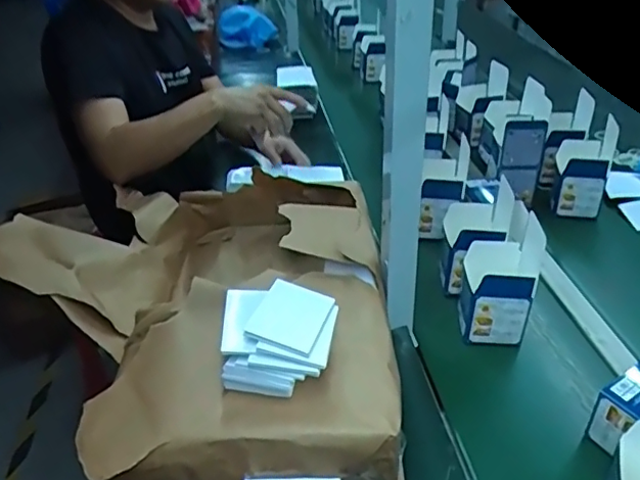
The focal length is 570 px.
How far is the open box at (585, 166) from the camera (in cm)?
106.7
